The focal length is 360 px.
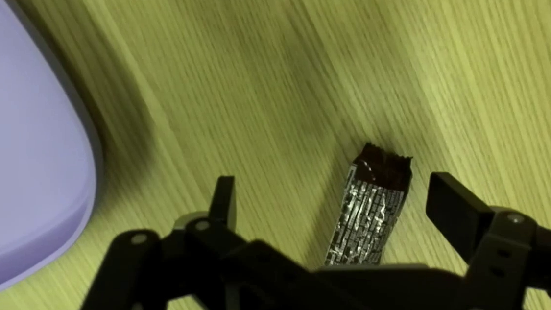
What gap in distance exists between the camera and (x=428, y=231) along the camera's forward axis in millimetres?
214

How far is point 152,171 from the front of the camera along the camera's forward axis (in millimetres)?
212

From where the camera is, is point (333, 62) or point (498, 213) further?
point (333, 62)

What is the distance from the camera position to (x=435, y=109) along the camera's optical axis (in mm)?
196

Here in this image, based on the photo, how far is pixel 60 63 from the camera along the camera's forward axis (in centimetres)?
19.9

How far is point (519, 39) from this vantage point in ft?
0.610

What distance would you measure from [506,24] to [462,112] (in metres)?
0.048

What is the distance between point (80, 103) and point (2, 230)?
0.110 metres

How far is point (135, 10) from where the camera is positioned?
0.623 ft

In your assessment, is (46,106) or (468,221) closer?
(468,221)

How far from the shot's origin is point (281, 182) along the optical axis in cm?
21.0

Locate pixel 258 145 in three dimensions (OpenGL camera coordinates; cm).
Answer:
(-1.0, 0.5, -20.5)

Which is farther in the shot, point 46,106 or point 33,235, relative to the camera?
point 33,235

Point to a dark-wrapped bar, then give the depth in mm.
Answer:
[371,215], 186 mm

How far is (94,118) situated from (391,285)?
0.186 meters

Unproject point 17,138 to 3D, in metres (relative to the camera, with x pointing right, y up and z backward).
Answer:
(-0.154, 0.010, -0.208)

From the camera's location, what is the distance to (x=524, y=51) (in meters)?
0.187

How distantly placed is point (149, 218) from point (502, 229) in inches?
7.24
